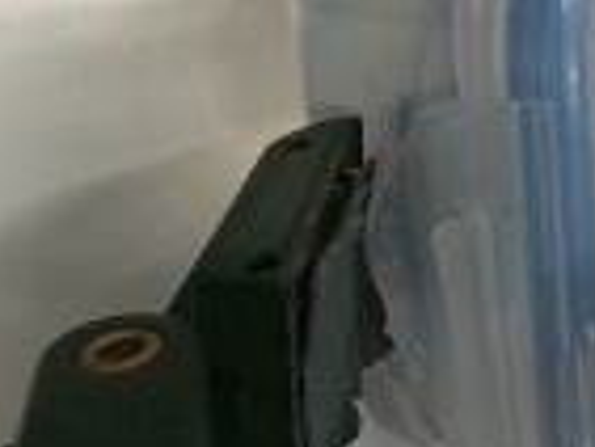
In this image, the depth of pixel (6, 267) is roughly 12.7 cm.
The distance of pixel (187, 132) from pixel (124, 170) is about 1.2 cm.
Ranking pixel (187, 132) and pixel (533, 115) by depth, the farther comes out as pixel (187, 132).
